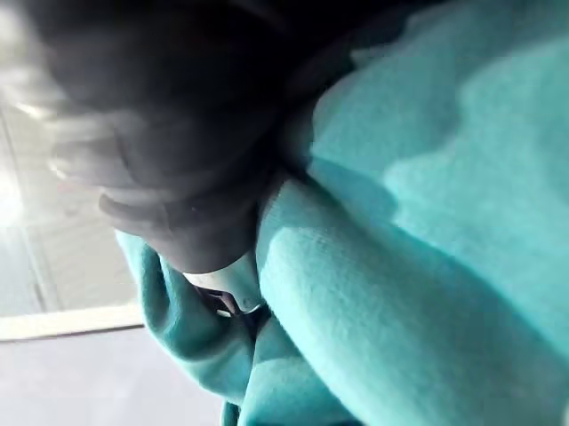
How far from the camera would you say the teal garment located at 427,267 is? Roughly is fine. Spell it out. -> Five centimetres.
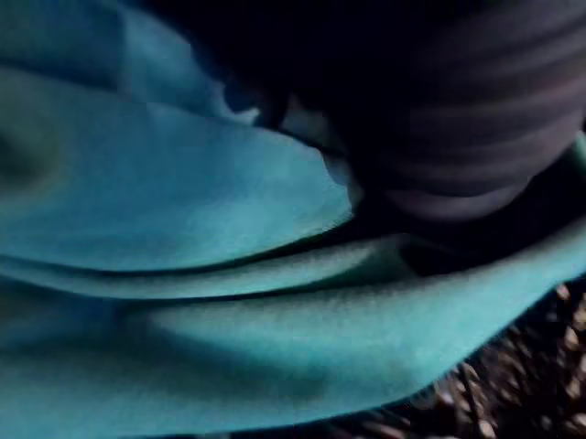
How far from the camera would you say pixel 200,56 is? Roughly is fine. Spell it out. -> Eight centimetres.
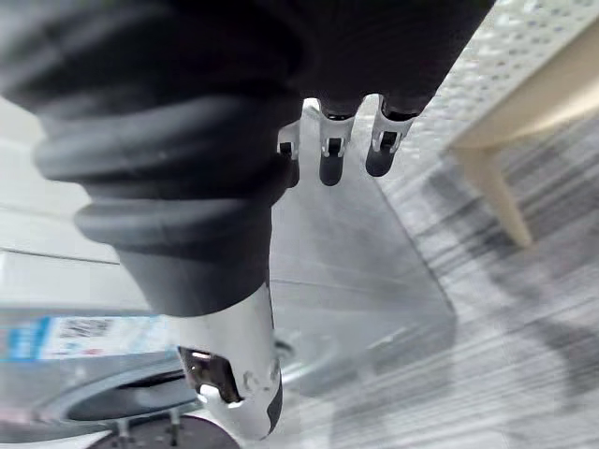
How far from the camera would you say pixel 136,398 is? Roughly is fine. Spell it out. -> Forty-nine centimetres.
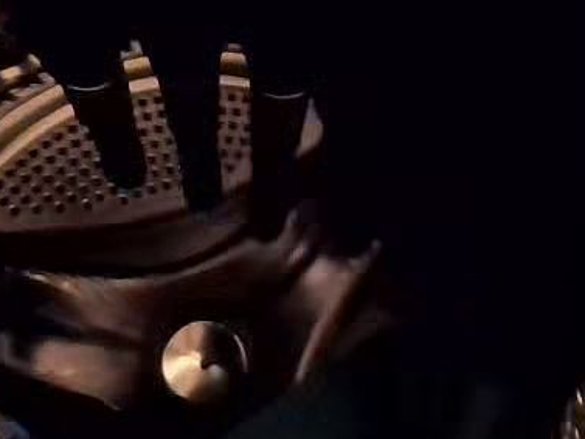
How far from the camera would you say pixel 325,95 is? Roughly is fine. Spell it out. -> Nine centimetres.
